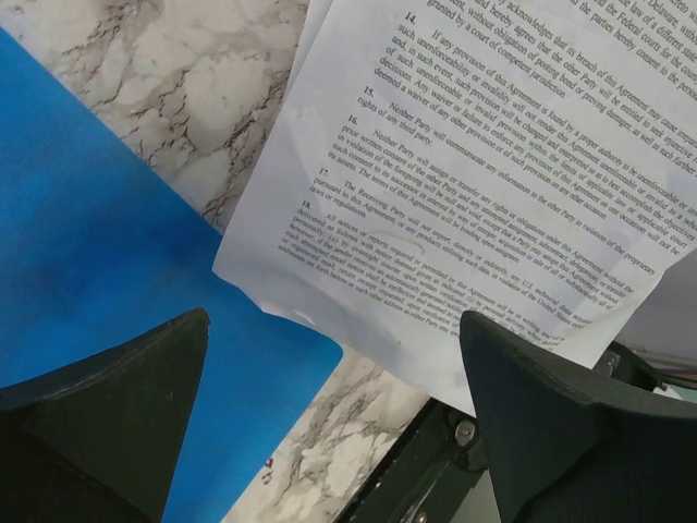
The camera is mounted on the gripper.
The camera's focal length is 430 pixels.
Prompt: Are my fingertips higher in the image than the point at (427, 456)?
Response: Yes

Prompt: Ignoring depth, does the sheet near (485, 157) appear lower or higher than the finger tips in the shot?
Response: Higher

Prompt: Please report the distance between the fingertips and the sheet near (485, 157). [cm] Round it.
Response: Approx. 10 centimetres

